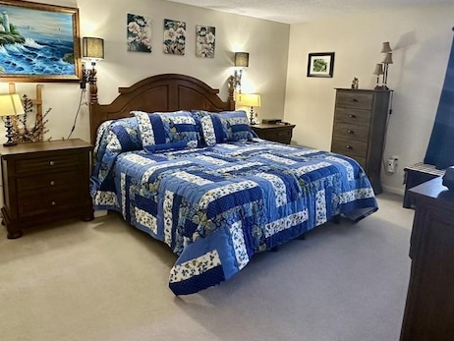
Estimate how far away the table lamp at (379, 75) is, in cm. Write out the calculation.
Edge pixels: (379, 62), (379, 88)
Physical size ≈ 32.0 cm
Apparent size = 88 - 62 = 26 px
Focal length ≈ 340 px
Distance = focal length · physical size / apparent size = 340 · 32.0 / 26 = 418.5 cm
